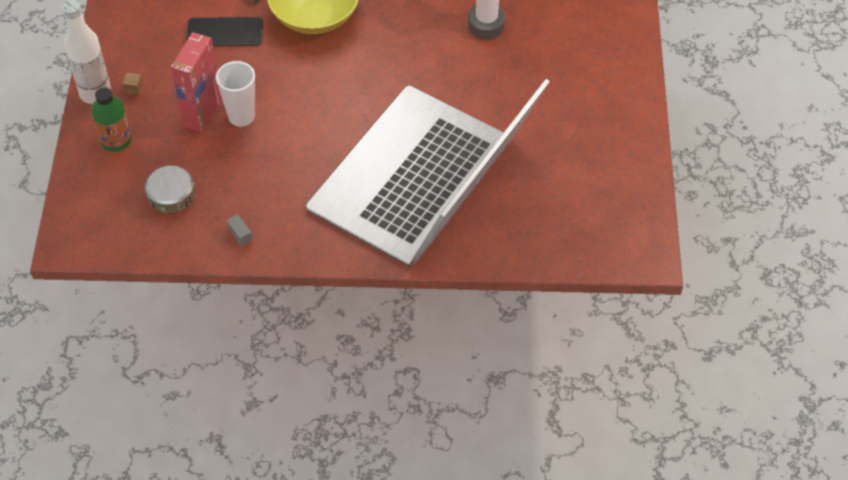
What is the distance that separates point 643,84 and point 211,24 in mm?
839

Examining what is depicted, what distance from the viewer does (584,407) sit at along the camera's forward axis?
9.948ft

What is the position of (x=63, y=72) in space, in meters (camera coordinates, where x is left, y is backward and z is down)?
(0.881, -3.539, -0.409)

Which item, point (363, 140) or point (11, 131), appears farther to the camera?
point (11, 131)

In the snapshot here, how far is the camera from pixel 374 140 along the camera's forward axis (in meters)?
2.644

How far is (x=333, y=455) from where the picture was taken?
296.7 cm

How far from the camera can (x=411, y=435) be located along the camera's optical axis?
2994 millimetres

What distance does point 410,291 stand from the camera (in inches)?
125.61

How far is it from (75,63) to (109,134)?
0.145 metres

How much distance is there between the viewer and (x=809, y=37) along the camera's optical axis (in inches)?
142.37

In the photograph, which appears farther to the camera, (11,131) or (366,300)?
(11,131)

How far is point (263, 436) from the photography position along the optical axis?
2.991 m

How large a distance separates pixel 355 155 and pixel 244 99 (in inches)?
8.79

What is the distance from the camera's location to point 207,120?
267.7 centimetres

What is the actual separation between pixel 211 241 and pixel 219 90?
1.055 feet

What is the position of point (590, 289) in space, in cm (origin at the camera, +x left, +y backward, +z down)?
(-28.7, -250.0, 8.5)

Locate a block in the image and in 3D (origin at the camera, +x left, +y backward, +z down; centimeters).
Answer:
(239, 230), at (32.0, -251.4, -1.6)
